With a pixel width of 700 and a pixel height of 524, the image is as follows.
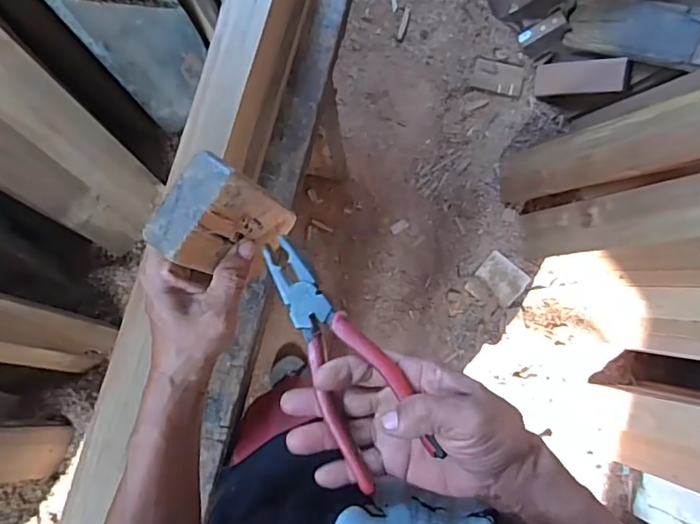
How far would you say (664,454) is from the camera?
48.55 inches

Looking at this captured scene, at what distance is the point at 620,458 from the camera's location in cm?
133.0

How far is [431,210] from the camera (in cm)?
144.9

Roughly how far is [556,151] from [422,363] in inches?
41.69

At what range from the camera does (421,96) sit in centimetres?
143.7

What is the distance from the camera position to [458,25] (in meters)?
1.427

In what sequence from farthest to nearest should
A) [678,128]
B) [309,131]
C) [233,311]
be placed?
[678,128]
[309,131]
[233,311]

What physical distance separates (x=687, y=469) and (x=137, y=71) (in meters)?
1.443

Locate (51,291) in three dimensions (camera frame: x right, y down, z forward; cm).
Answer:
(-59.8, 5.9, 110.3)

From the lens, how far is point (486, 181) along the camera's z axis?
1.447m

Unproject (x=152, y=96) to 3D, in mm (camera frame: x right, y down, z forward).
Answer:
(-429, -360, 1194)

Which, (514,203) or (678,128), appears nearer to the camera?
(678,128)

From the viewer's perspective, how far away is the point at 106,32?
1.017 metres

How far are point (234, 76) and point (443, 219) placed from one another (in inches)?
33.99

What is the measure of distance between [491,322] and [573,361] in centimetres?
22.9

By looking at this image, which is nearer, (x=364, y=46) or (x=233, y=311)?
(x=233, y=311)

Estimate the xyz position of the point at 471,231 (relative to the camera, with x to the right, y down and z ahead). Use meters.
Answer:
(0.318, -0.079, 1.443)

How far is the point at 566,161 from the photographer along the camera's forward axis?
4.186 feet

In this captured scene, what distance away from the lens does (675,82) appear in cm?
117.5

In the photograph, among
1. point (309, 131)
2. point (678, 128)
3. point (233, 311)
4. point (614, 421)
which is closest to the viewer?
point (233, 311)

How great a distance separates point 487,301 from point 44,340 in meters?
1.005

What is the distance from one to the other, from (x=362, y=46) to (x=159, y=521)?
127.2 cm
